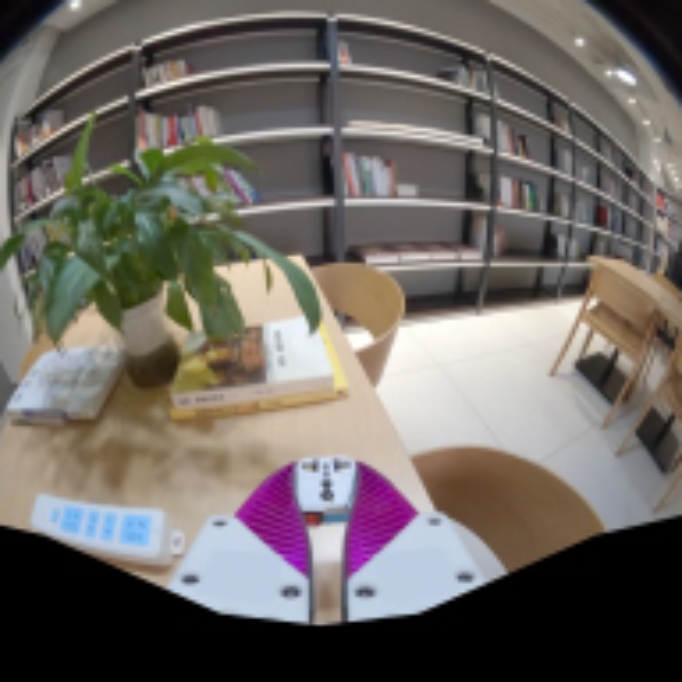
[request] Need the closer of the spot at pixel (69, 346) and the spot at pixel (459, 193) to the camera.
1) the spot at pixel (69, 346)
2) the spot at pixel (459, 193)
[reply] 1
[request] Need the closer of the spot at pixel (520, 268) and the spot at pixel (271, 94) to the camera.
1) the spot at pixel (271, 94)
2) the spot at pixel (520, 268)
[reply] 1
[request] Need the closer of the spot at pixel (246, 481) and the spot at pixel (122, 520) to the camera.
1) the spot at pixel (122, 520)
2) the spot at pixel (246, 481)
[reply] 1
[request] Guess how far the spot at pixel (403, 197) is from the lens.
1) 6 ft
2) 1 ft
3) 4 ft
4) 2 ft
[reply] 1
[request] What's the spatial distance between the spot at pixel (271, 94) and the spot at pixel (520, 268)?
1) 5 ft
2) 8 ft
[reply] 2
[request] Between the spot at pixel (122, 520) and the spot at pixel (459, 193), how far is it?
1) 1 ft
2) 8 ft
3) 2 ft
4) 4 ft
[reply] 2
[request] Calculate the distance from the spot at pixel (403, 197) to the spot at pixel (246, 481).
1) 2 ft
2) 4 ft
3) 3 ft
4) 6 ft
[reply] 4
